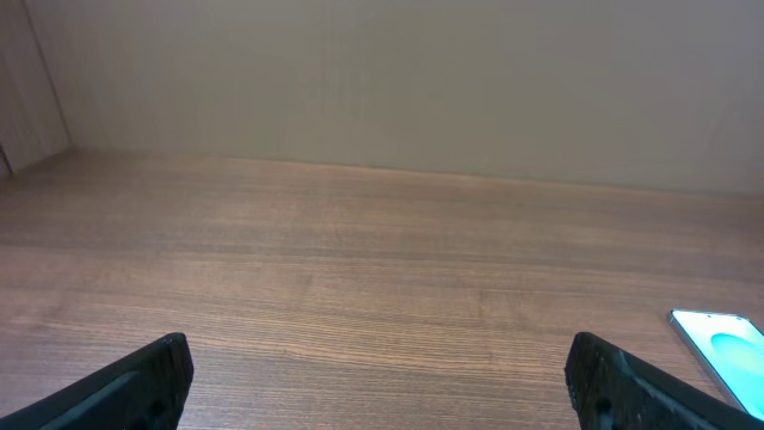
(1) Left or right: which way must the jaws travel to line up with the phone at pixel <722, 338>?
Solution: right
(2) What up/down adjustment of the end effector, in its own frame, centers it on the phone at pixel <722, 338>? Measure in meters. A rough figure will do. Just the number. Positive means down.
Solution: 0.17
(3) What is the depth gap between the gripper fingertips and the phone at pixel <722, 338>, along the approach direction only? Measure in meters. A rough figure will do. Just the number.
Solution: 0.18
